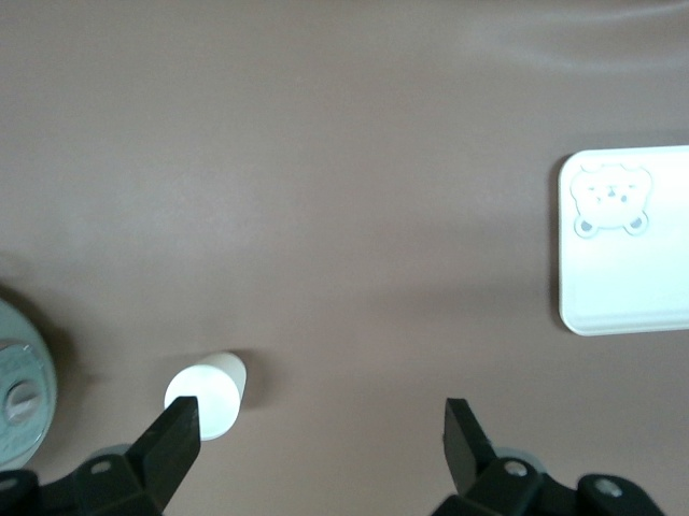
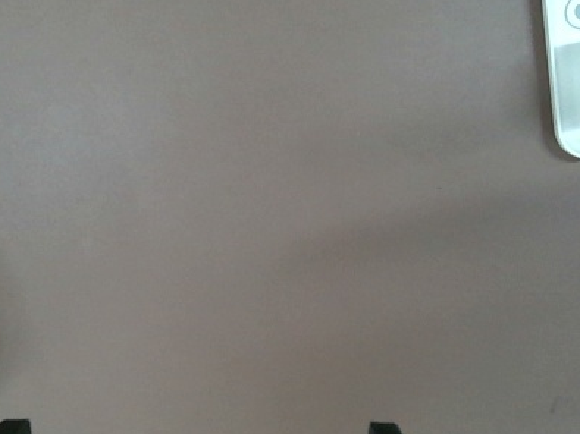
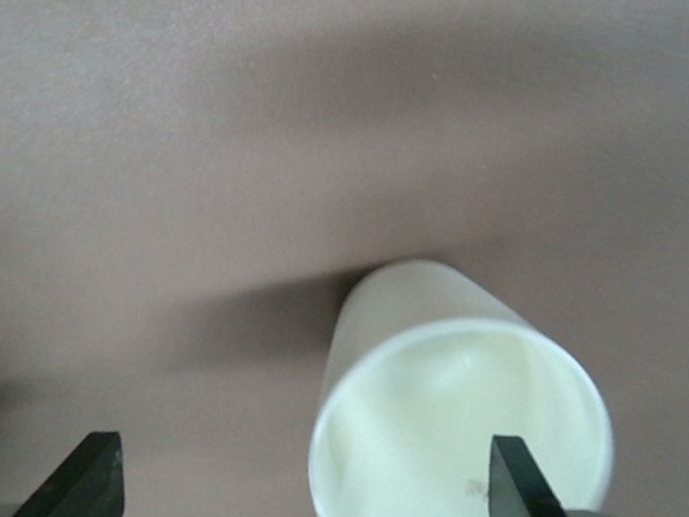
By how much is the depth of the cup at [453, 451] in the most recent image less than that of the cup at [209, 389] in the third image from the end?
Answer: 21.4 centimetres
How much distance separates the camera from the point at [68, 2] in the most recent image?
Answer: 19.7 centimetres
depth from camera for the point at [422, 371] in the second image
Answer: 57.7 centimetres
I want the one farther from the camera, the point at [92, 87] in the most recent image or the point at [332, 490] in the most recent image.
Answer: the point at [92, 87] in the most recent image
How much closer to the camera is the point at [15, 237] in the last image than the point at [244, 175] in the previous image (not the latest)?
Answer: 31.5 centimetres
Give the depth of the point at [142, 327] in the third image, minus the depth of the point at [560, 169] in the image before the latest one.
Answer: -33.0 centimetres
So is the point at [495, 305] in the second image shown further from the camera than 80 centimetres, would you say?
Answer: no
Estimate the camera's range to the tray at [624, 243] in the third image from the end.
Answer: 50.6 centimetres
